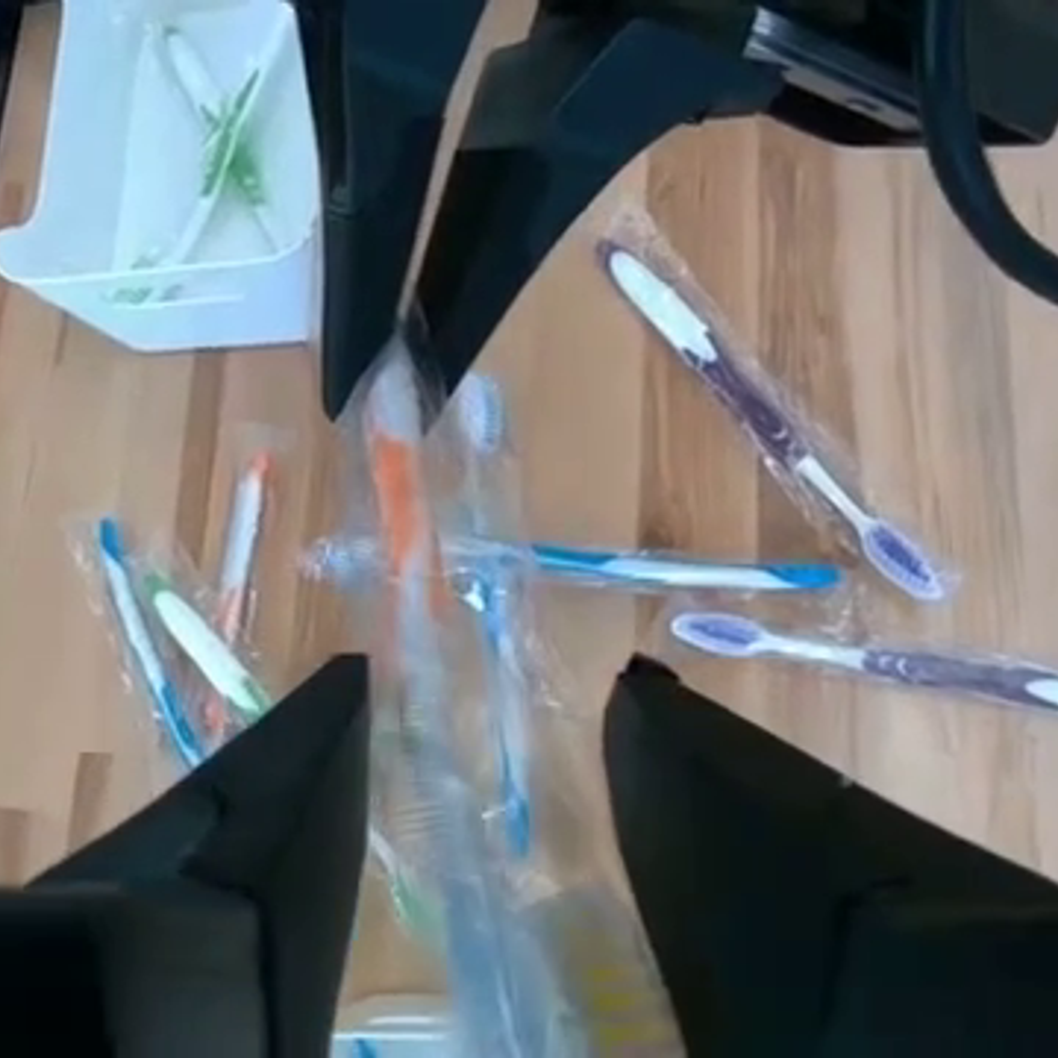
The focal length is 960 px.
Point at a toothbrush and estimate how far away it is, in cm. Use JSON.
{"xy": [891, 553], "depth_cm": 33.6}
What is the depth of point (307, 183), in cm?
42.0
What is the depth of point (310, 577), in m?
0.388
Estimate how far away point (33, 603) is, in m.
0.414
